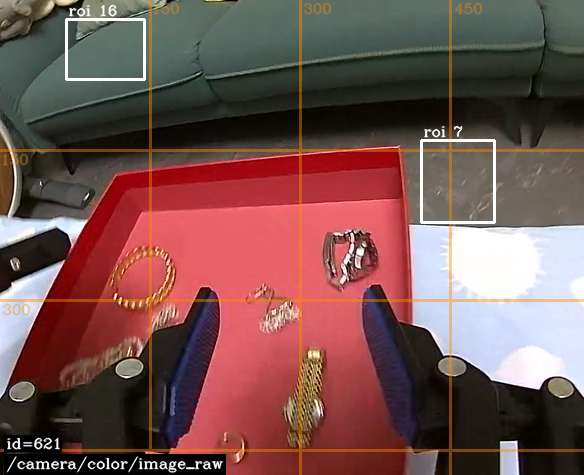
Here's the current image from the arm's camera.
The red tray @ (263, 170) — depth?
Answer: 27.5 centimeters
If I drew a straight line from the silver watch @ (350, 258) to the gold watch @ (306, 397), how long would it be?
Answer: 9.0 centimeters
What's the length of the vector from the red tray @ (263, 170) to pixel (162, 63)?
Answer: 63.6 centimeters
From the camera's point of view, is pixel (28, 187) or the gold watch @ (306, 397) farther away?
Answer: pixel (28, 187)
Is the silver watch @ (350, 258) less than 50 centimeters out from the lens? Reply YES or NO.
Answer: YES
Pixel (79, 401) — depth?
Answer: 6.8 centimeters
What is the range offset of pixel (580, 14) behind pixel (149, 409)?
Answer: 39.2 centimeters
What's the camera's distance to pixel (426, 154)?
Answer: 84.8 centimeters
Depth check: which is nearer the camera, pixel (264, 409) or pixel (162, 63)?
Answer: pixel (264, 409)
